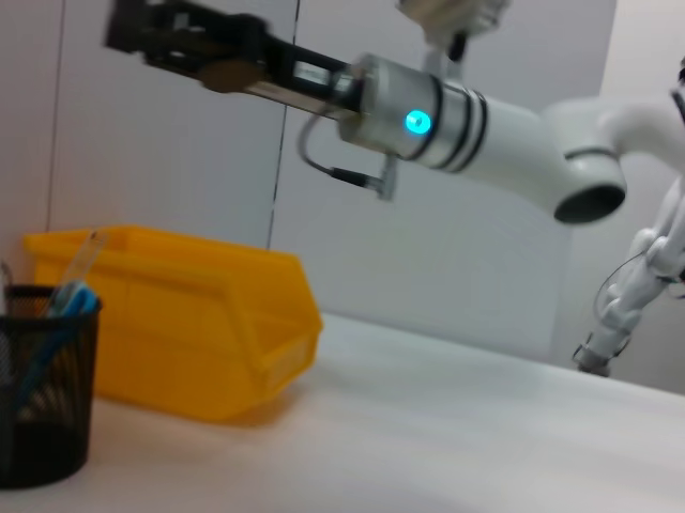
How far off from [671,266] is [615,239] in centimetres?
63.8

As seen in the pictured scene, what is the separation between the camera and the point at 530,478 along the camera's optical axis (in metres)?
0.50

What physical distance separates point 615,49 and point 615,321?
1037 millimetres

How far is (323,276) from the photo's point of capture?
92.0 centimetres

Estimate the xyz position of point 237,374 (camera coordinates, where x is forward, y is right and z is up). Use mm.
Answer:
(490, -74, -87)

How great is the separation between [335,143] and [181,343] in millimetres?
464

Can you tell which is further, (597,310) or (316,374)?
(597,310)

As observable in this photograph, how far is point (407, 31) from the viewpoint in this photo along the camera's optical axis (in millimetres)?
840

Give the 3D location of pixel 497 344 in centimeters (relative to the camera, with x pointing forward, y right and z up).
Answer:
(85.2, 21.0, -11.2)

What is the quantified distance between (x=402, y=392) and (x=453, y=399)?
1.97 inches

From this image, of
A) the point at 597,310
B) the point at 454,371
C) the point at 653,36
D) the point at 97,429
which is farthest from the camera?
the point at 653,36

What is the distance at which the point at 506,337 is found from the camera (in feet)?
2.78

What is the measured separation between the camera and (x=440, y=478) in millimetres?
474

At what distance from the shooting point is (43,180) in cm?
55.3

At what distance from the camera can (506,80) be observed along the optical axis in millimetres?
808

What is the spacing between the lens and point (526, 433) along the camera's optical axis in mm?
583

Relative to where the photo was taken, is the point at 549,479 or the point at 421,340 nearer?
the point at 549,479

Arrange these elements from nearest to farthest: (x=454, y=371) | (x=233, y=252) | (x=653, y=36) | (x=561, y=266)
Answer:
(x=233, y=252) < (x=454, y=371) < (x=561, y=266) < (x=653, y=36)

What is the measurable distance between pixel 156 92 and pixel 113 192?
0.12 meters

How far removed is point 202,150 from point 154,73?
0.12m

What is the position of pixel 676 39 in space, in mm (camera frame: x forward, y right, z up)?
(2267, 1177, 761)

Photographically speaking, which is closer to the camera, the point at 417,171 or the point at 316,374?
the point at 316,374

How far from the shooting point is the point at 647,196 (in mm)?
2372
